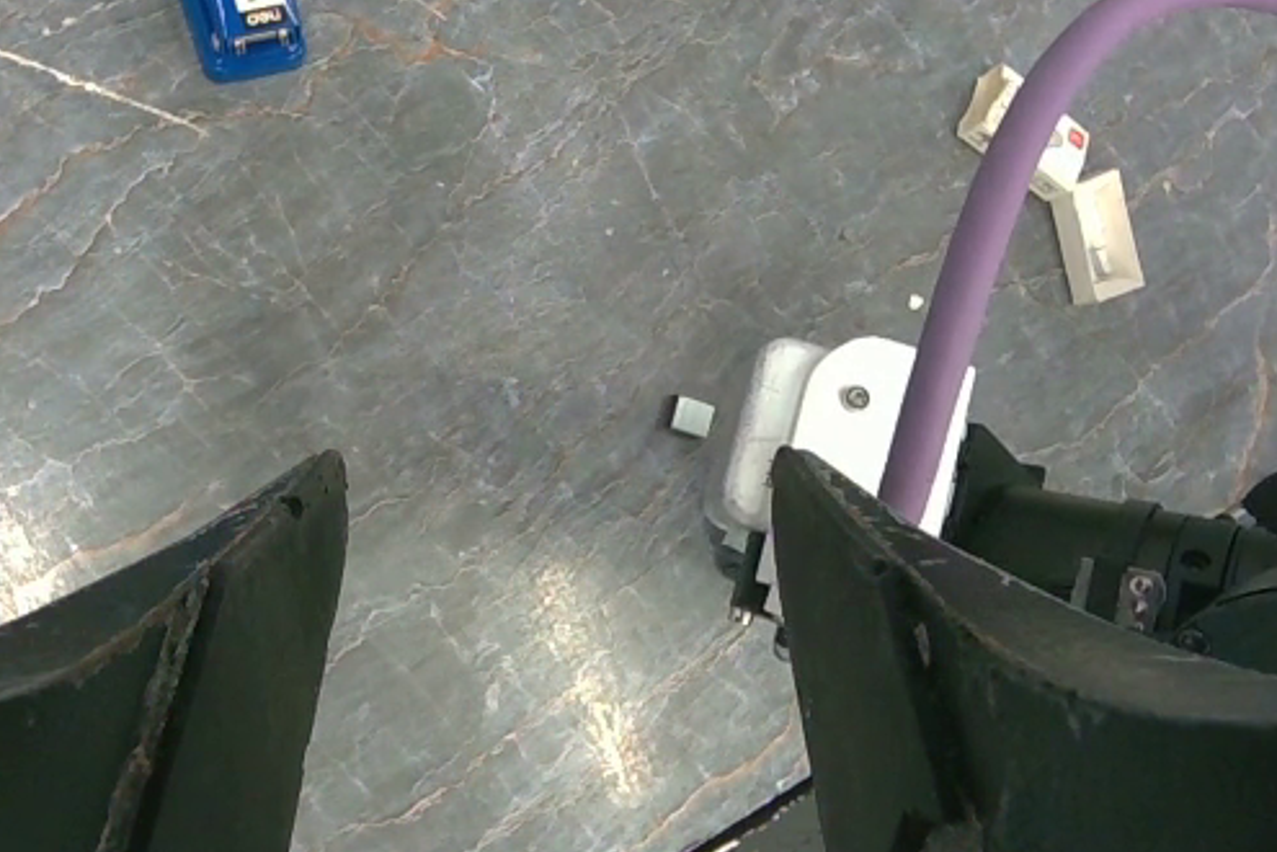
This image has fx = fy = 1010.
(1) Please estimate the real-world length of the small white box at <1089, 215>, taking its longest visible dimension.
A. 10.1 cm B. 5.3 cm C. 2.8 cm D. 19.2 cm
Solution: B
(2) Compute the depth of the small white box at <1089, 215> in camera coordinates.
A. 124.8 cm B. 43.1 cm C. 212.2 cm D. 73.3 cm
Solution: B
